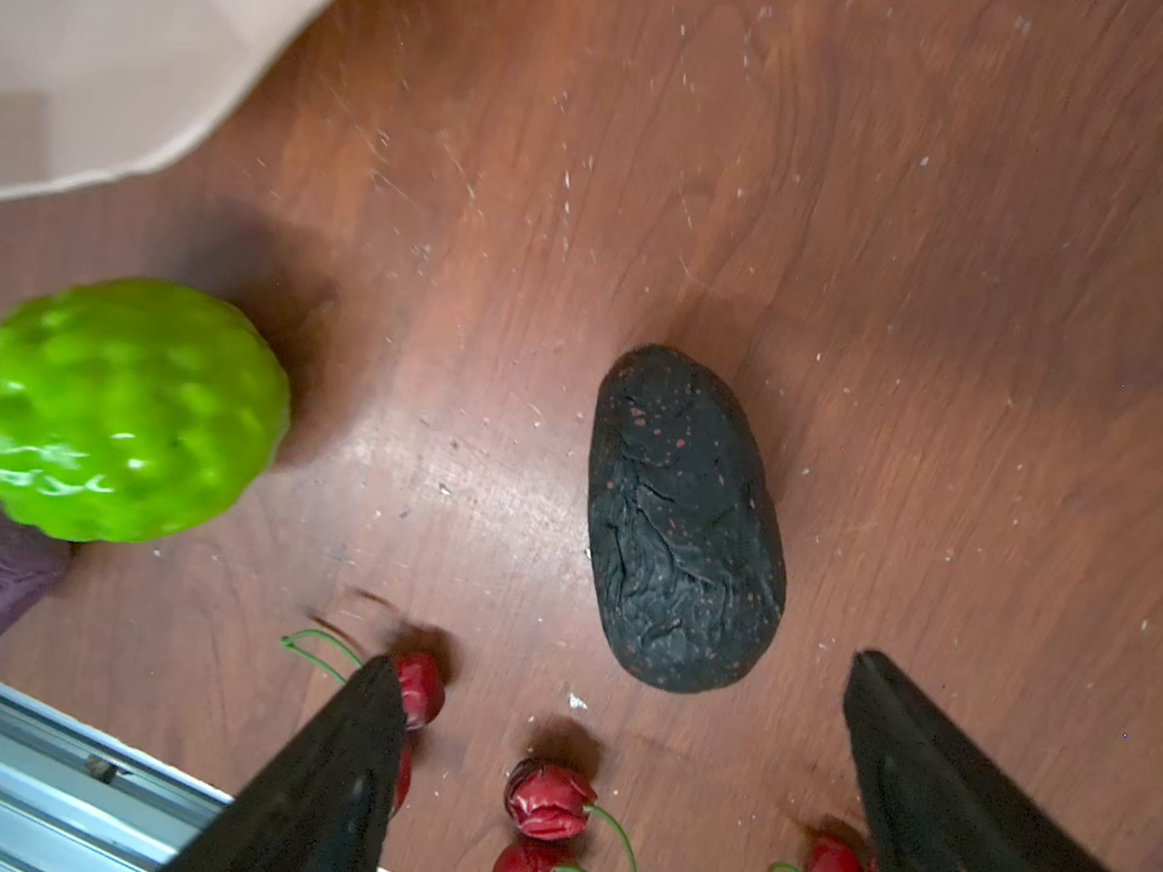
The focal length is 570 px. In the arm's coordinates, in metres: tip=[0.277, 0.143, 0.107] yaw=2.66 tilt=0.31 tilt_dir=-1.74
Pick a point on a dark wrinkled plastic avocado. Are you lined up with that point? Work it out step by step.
Dark wrinkled plastic avocado: pixel (685, 521)
Going straight down, the gripper lands at: (641, 533)
Error right in the picture: about 0.011 m
Error up in the picture: about 0.003 m
Picture right, in the arm's axes = (cos(yaw), sin(yaw)) = (cos(2.66), sin(2.66)) = (-0.886, 0.463)
Picture up, in the arm's axes = (-sin(yaw), cos(yaw)) = (-0.463, -0.886)
Move = error right * picture right + error up * picture up = 0.011 * (-0.886, 0.463) + 0.003 * (-0.463, -0.886) = (-0.011, 0.002) m
New position = tip + move = (0.277, 0.143) + (-0.011, 0.002) = (0.266, 0.145) m
Distance to move = sqrt((-0.011)^2 + 0.002^2) = 0.011 m
Lined up (within 0.02 m)? 0.011 < 0.02, so yes
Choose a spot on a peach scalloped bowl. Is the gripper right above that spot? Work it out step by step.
Peach scalloped bowl: pixel (70, 46)
Going straight down, the gripper lands at: (641, 533)
Error right in the picture: about -0.183 m
Error up in the picture: about 0.128 m
Picture right, in the arm's axes = (cos(yaw), sin(yaw)) = (cos(2.66), sin(2.66)) = (-0.886, 0.463)
Picture up, in the arm's axes = (-sin(yaw), cos(yaw)) = (-0.463, -0.886)
Move = error right * picture right + error up * picture up = -0.183 * (-0.886, 0.463) + 0.128 * (-0.463, -0.886) = (0.103, -0.198) m
New position = tip + move = (0.277, 0.143) + (0.103, -0.198) = (0.380, -0.055) m
Distance to move = sqrt(0.103^2 + (-0.198)^2) = 0.223 m
Lined up (within 0.02 m)? 0.223 >= 0.02, so no
